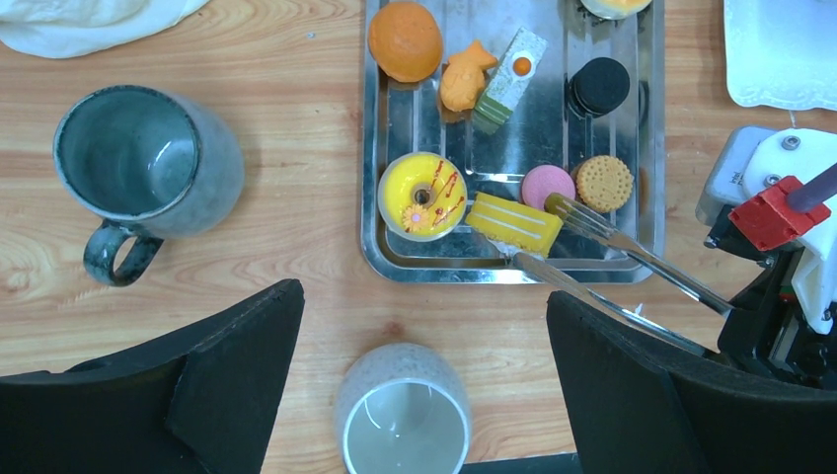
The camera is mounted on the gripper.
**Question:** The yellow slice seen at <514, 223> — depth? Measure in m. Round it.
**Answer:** 0.33 metres

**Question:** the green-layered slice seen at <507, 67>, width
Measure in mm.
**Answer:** 26 millimetres

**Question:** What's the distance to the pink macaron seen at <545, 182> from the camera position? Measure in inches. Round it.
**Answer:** 14 inches

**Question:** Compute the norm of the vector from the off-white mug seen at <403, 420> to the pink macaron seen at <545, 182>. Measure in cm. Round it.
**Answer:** 23 centimetres

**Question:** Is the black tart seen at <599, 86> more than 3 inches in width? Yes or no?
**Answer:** no

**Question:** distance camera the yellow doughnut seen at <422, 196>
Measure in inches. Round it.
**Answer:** 13 inches

